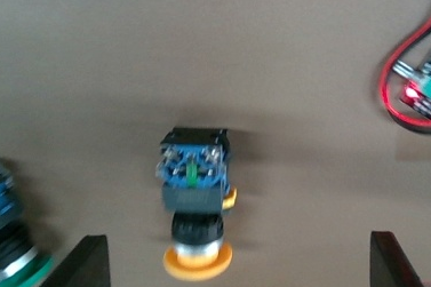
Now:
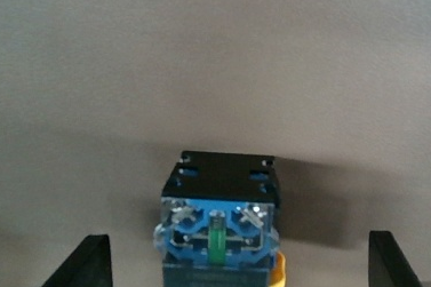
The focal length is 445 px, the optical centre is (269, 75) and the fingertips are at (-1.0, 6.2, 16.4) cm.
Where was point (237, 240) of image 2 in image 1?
[203, 171]
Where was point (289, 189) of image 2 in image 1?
[238, 148]
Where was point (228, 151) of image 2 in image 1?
[200, 126]
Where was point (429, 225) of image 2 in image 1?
[326, 169]
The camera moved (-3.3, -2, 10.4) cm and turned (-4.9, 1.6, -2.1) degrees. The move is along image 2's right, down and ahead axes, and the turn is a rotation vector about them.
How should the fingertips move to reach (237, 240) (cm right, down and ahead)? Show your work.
Match in image 1: (203, 171)
Lens distortion: small
Corrected for the turn = (203, 171) rotated by (4.9, -1.6, 2.1) degrees = (189, 129)
Disparity in y = 129 - 240 = -111 px
Pixels from centre = 129 - 75 = 54 px
Depth = (focal length · move down - pixels from centre · move ahead) / disparity = (445 · (-2) - 54 · 10.4) / (-111) = (-890 - 561.6) / (-111) = -1451.6 / (-111) = 13.1 cm
Right of the camera = (x - centre x) · depth / focal length = (237 - 269) · 13.1 / 445 = -0.9 cm
Down from the camera = (y - centre y) · depth / focal length = (240 - 75) · 13.1 / 445 = 4.9 cm
Offset = (right, down, depth) - fingertips = (-0.9, 4.9, 13.1) - (-1.0, 6.2, 16.4) = (0.1, -1.3, -3.3) cm
Is that point where the fingertips would close? maybe
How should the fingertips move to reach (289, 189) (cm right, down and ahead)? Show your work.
Match in image 1: (238, 148)
Lens distortion: small
Corrected for the turn = (238, 148) rotated by (4.9, -1.6, 2.1) degrees = (224, 108)
Disparity in y = 108 - 189 = -81 px
Pixels from centre = 108 - 75 = 33 px
Depth = (focal length · move down - pixels from centre · move ahead) / disparity = (445 · (-2) - 33 · 10.4) / (-81) = (-890 - 343.2) / (-81) = -1233.2 / (-81) = 15.2 cm
Right of the camera = (x - centre x) · depth / focal length = (289 - 269) · 15.2 / 445 = 0.7 cm
Down from the camera = (y - centre y) · depth / focal length = (189 - 75) · 15.2 / 445 = 3.9 cm
Offset = (right, down, depth) - fingertips = (0.7, 3.9, 15.2) - (-1.0, 6.2, 16.4) = (1.7, -2.3, -1.2) cm
Is that point where the fingertips would close? no
